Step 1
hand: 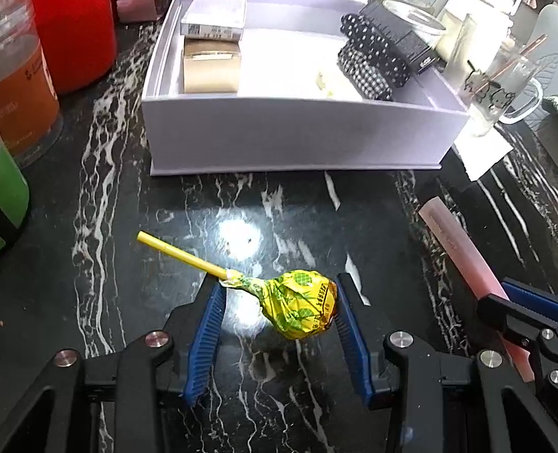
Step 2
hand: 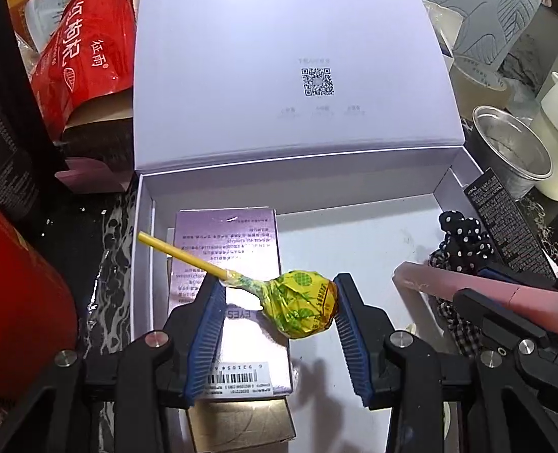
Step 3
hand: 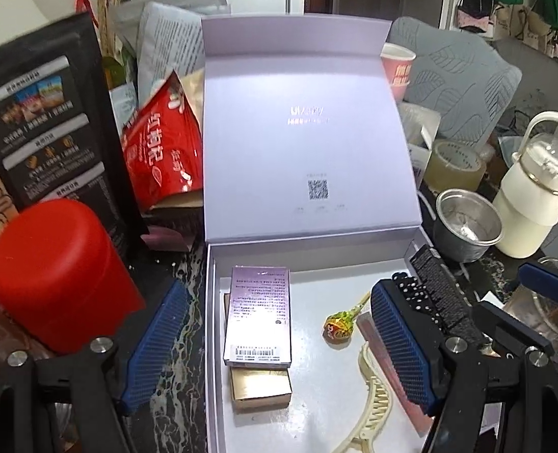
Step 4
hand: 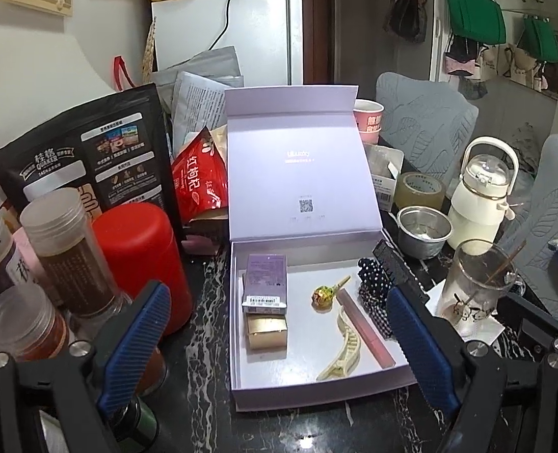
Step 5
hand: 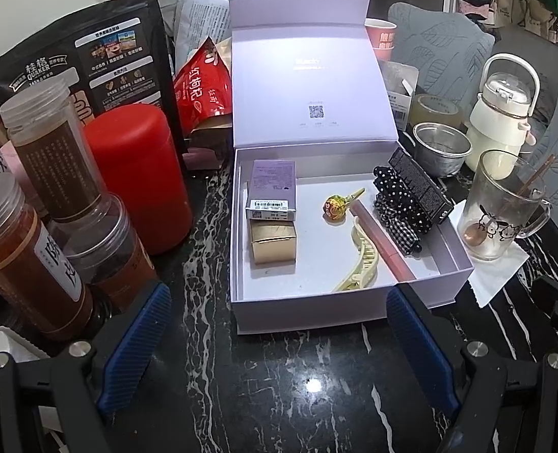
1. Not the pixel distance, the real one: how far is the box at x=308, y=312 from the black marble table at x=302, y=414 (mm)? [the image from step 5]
89 millimeters
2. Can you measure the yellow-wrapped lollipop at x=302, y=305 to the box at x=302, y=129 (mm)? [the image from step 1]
111 millimeters
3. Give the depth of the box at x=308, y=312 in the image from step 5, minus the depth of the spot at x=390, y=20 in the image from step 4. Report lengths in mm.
-1585 millimeters
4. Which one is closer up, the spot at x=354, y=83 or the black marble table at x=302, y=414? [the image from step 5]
the black marble table at x=302, y=414
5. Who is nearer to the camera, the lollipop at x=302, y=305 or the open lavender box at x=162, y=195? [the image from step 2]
the lollipop
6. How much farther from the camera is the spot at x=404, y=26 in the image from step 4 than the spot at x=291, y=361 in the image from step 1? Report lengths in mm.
1606 millimeters
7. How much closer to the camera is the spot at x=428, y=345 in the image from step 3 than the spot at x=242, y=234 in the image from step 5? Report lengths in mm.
272 millimeters
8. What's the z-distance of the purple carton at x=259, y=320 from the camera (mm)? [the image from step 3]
237 millimeters
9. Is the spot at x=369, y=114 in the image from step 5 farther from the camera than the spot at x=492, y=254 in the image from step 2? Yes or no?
yes
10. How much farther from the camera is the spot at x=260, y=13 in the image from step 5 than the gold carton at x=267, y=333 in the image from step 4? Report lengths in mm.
71 millimeters
